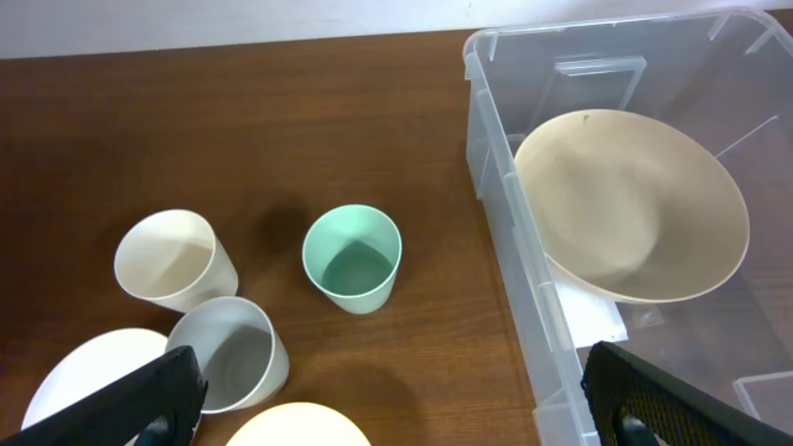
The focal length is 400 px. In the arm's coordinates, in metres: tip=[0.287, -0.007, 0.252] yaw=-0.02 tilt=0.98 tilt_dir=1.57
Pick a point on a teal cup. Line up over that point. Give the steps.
Teal cup: at (353, 240)
Where the gripper would land: (401, 429)
Error right in the image: about -0.044 m
Error up in the image: about 0.153 m
Image right, in the arm's axes = (cos(yaw), sin(yaw)) = (cos(-0.02), sin(-0.02)) = (1.000, -0.020)
Image up, in the arm's axes = (-sin(yaw), cos(yaw)) = (0.020, 1.000)
Move = error right * image right + error up * image up = -0.044 * (1.000, -0.020) + 0.153 * (0.020, 1.000) = (-0.041, 0.154) m
Goal = tip + move = (0.287, -0.007) + (-0.041, 0.154) = (0.246, 0.147) m
Distance to move = sqrt((-0.041)^2 + 0.154^2) = 0.159 m
Lined up already (within 0.02 m)? 0.159 >= 0.02, so no
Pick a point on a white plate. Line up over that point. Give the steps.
White plate: at (128, 347)
Where the gripper would land: (401, 429)
Error right in the image: about -0.224 m
Error up in the image: about 0.057 m
Image right, in the arm's axes = (cos(yaw), sin(yaw)) = (cos(-0.02), sin(-0.02)) = (1.000, -0.020)
Image up, in the arm's axes = (-sin(yaw), cos(yaw)) = (0.020, 1.000)
Move = error right * image right + error up * image up = -0.224 * (1.000, -0.020) + 0.057 * (0.020, 1.000) = (-0.223, 0.061) m
Goal = tip + move = (0.287, -0.007) + (-0.223, 0.061) = (0.064, 0.054) m
Distance to move = sqrt((-0.223)^2 + 0.061^2) = 0.231 m
Lined up already (within 0.02 m)? 0.231 >= 0.02, so no
